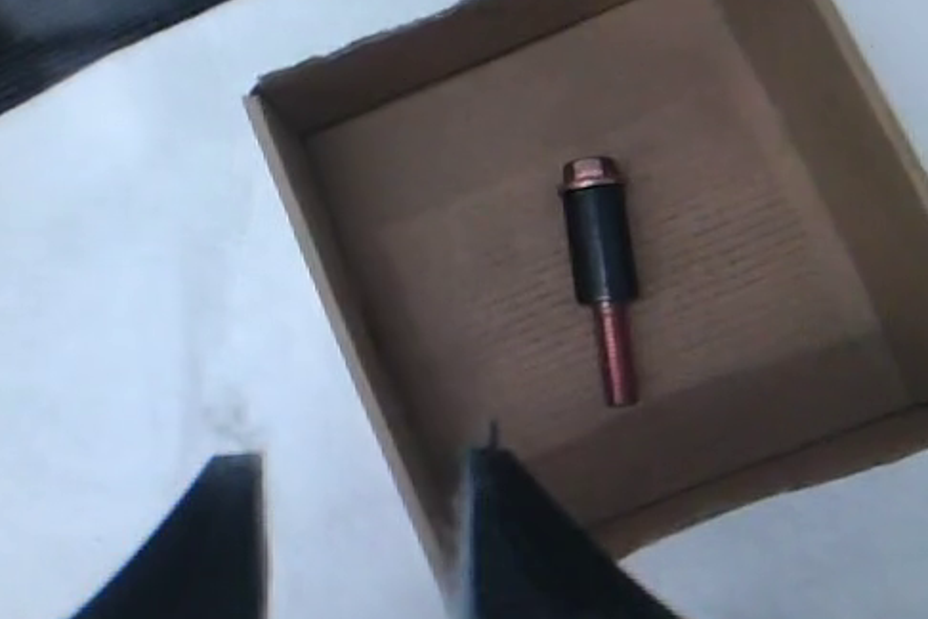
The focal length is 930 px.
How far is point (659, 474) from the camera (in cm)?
27.8
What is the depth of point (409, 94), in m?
0.301
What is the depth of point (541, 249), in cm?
29.0
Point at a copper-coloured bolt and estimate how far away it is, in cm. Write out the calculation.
Position in the image: (594, 207)
Edge pixels: (588, 159), (622, 405)
Size in pixels = √((622 − 588)² + (405 − 159)²) = 248 px
Real size ≈ 7.4 cm
Depth = focal length × real size / size in pixels = 930 × 7.4 / 248 = 27.8 cm
